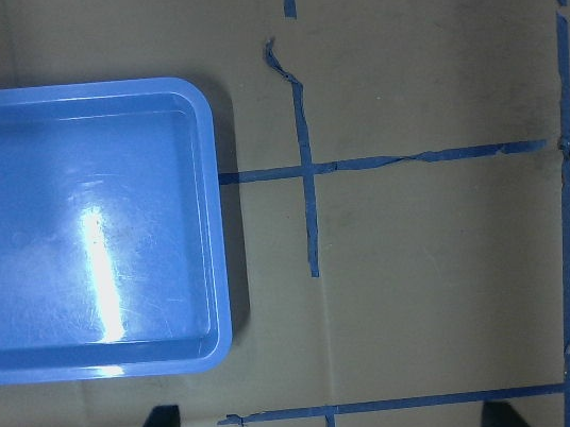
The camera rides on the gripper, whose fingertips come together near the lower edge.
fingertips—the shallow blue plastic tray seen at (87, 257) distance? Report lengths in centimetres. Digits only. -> 37.5
